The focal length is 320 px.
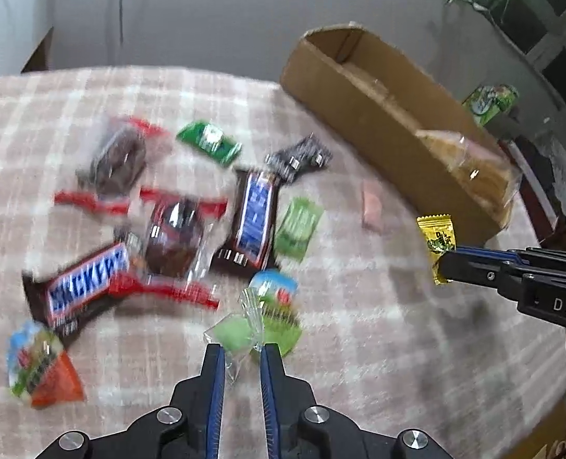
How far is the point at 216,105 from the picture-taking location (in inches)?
9.99

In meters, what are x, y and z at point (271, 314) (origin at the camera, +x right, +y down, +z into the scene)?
(-0.006, 0.045, 0.165)

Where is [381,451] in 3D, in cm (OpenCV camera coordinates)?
(2.7, 5.4, 6.4)

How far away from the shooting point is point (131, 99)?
22.4cm

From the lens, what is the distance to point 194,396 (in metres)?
0.08

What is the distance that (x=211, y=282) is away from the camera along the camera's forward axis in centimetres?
18.1

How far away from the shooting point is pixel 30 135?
0.18 m

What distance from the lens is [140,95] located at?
22.9 cm

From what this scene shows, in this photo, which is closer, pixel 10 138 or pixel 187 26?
pixel 10 138

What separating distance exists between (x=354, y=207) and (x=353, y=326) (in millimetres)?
98

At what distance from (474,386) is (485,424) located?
0.04 m

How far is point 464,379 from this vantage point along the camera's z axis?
22.1 centimetres

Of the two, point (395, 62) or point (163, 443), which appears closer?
point (163, 443)

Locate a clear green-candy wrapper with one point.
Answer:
(244, 336)

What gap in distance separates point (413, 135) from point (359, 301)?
5.49 inches

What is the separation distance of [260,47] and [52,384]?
718mm

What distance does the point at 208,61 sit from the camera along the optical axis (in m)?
0.64

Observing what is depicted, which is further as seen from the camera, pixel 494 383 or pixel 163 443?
pixel 494 383
